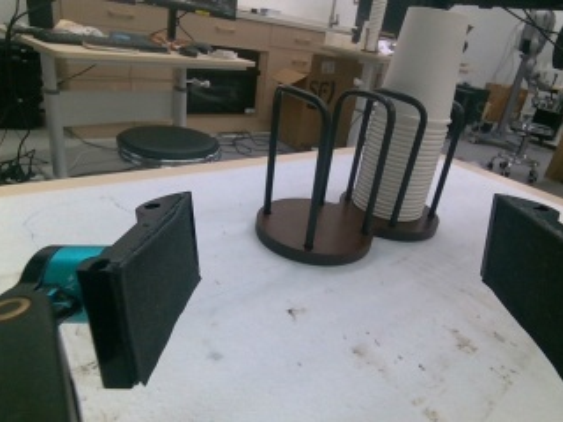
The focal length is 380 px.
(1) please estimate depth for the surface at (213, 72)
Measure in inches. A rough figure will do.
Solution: 106 in from the camera.
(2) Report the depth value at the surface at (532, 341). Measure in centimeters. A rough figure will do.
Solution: 25 cm.
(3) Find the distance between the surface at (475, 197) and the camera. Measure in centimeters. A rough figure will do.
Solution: It's 51 cm away.
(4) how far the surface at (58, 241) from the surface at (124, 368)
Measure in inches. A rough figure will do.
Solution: They're about 10 in apart.
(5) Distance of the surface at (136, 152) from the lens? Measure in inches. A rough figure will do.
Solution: 46 in, roughly.
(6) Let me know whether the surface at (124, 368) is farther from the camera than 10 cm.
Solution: Nope.
